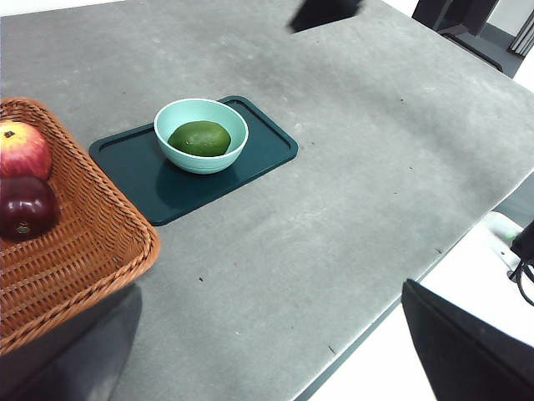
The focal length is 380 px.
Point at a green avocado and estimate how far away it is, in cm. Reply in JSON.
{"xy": [201, 138], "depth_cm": 49.9}
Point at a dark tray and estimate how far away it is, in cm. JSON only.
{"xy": [268, 143], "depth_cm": 58.6}
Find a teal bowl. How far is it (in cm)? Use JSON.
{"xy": [178, 154], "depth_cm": 47.3}
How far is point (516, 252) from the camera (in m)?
0.547
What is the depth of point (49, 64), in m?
0.609
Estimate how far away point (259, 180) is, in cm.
53.6
